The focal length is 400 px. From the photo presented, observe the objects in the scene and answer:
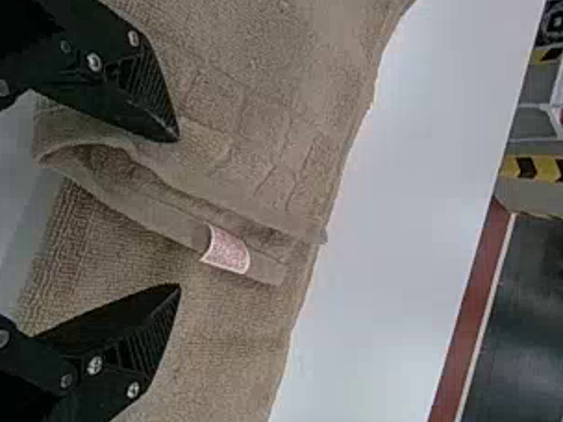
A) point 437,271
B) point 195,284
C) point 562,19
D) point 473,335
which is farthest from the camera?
point 473,335

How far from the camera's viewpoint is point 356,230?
33.3cm

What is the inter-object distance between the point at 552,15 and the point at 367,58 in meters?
2.44

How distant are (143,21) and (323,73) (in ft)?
0.36

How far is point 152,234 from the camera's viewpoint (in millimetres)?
215

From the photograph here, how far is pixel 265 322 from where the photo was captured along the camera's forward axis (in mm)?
261

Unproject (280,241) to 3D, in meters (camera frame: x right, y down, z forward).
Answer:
(0.000, 0.019, 0.258)

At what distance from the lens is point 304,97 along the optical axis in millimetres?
252

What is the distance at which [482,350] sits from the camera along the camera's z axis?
9.368 ft

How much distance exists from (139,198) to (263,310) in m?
0.10

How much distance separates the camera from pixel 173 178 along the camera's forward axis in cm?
21.1

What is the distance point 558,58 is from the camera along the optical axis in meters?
1.92

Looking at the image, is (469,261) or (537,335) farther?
(537,335)

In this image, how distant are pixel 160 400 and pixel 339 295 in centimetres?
15.8

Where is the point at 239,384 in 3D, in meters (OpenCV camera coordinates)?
(-0.025, 0.109, 0.256)

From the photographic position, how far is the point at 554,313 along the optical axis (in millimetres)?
4017

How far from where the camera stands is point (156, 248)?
21.7 centimetres

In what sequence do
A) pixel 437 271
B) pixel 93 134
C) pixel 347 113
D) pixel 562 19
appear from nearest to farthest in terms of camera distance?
1. pixel 93 134
2. pixel 347 113
3. pixel 437 271
4. pixel 562 19

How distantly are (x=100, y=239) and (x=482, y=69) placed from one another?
0.42 metres

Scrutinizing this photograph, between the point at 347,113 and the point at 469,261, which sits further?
the point at 469,261

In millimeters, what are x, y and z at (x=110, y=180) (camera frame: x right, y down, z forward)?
(-80, -14, 200)

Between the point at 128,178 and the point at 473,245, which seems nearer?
the point at 128,178

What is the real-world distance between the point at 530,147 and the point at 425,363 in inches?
73.34
